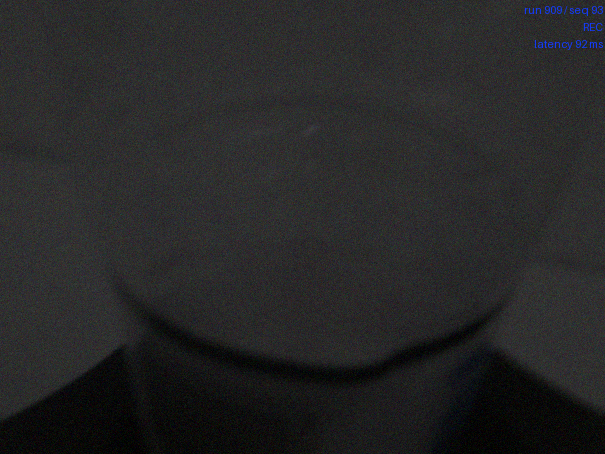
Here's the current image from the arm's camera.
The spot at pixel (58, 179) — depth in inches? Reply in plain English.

The estimated depth of the spot at pixel (58, 179) from the camera is 16.5 inches.

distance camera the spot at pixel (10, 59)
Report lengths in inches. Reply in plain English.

Seen from the camera, the spot at pixel (10, 59) lies at a depth of 15.9 inches.

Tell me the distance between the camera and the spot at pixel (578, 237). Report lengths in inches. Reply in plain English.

The spot at pixel (578, 237) has a depth from the camera of 15.9 inches.

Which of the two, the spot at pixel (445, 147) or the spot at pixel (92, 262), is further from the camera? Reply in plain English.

Of the spot at pixel (445, 147) and the spot at pixel (92, 262), the one sitting further away is the spot at pixel (445, 147).

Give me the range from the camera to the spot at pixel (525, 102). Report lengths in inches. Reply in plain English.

The spot at pixel (525, 102) sits 14.2 inches from the camera.

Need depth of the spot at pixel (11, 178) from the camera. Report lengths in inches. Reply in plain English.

Measured from the camera, the spot at pixel (11, 178) is 16.2 inches away.

